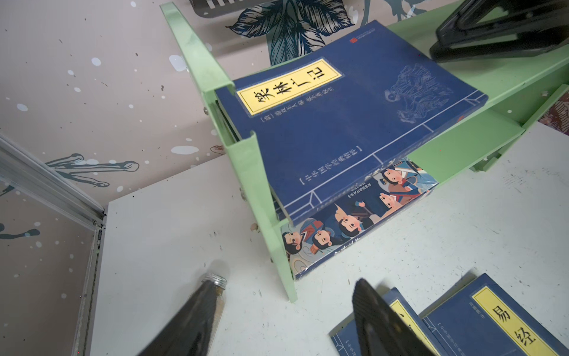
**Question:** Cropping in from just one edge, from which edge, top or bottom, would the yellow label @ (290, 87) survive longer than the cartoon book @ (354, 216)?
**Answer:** bottom

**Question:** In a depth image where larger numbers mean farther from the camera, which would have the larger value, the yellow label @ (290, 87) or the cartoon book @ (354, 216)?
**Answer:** the cartoon book

